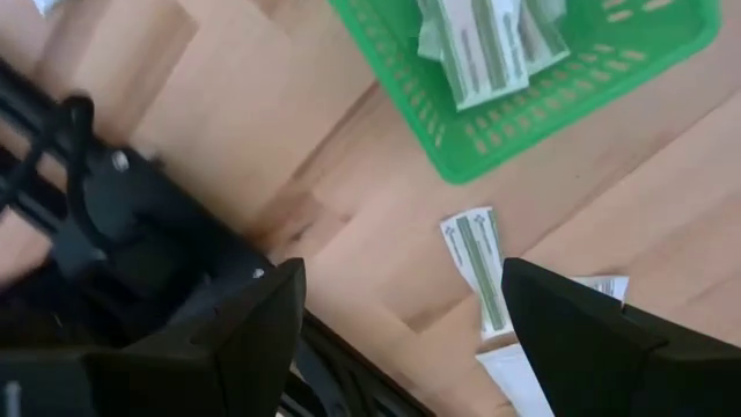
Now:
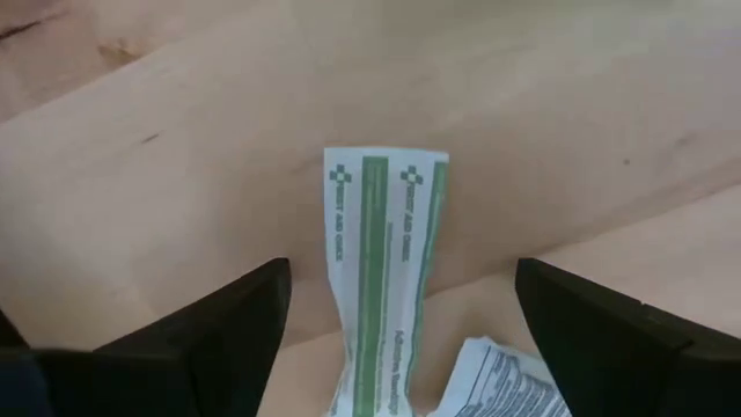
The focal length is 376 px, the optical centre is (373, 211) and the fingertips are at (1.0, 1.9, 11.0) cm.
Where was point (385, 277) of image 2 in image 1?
[484, 263]
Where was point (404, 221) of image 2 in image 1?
[483, 238]
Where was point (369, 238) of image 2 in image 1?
[471, 250]
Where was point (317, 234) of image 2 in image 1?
[448, 256]
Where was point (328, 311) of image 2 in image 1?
[464, 286]
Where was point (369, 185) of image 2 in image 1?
[463, 230]
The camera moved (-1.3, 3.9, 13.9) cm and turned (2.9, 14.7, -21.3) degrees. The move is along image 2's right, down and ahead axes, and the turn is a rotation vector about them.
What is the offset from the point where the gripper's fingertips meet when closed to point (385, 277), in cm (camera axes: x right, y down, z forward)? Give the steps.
In image 1: (484, 263)
Lens distortion: small, but the parallax is too slight for a reliable depth
Depth ≈ 11.3 cm
Right of the camera = (x - centre x) * depth / focal length = (385 - 373) * 11.3 / 376 = 0.4 cm
Down from the camera = (y - centre y) * depth / focal length = (277 - 211) * 11.3 / 376 = 2.0 cm
From the fingertips = (right, down, depth) - fingertips = (0.4, 2.0, 11.3) - (1.0, 1.9, 11.0) = (-0.6, 0.1, 0.3) cm
Between the fingers? yes
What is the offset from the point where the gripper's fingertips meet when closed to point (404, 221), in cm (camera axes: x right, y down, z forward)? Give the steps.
In image 1: (483, 238)
Lens distortion: small
Without the rotation = (483, 238) rotated by (-2.9, -14.7, 21.3) degrees = (366, 275)
Shift in y = 275 - 221 = 54 px
Pixels from centre = 275 - 211 = 64 px
Depth = (focal length * move down - pixels from centre * move ahead) / shift = (376 * 3.9 - 64 * 13.9) / 54 = (1466.4 - 889.6) / 54 = 576.8 / 54 = 10.7 cm
Right of the camera = (x - centre x) * depth / focal length = (404 - 373) * 10.7 / 376 = 0.9 cm
Down from the camera = (y - centre y) * depth / focal length = (221 - 211) * 10.7 / 376 = 0.3 cm
From the fingertips = (right, down, depth) - fingertips = (0.9, 0.3, 10.7) - (1.0, 1.9, 11.0) = (-0.1, -1.6, -0.3) cm
Between the fingers? maybe
